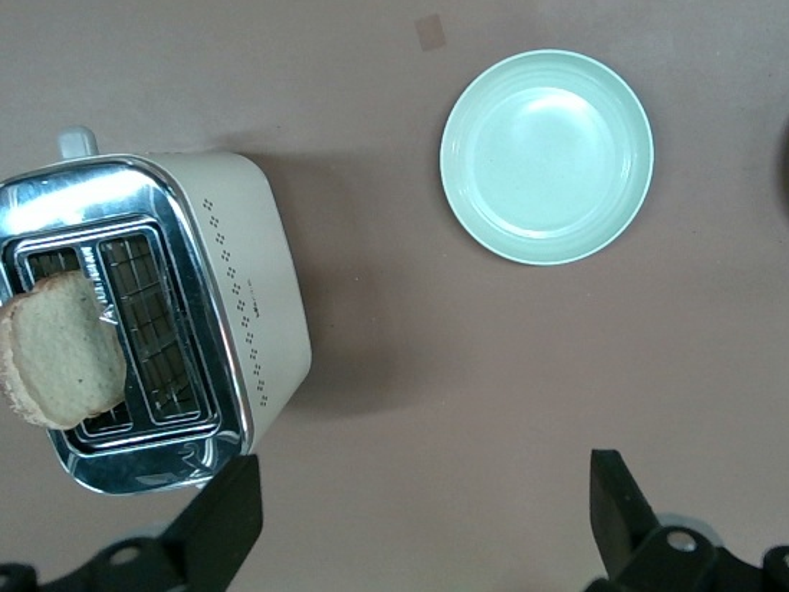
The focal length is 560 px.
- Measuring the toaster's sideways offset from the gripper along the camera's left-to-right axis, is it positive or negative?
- Negative
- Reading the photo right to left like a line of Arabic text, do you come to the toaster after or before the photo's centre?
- After
